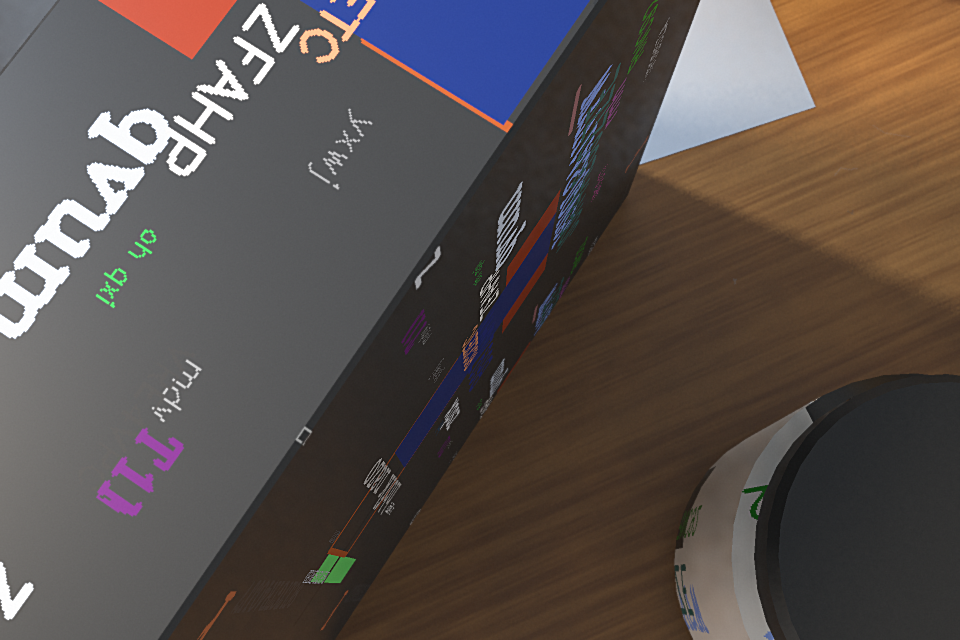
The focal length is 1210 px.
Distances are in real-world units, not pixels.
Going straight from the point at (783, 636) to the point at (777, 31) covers two hundred eight millimetres.
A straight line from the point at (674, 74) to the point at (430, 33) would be two hundred thirty-six millimetres long.
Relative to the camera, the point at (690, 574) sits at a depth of three hundred twelve millimetres.
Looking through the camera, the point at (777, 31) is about three hundred seventy-eight millimetres away.
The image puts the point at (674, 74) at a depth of three hundred seventy-five millimetres.
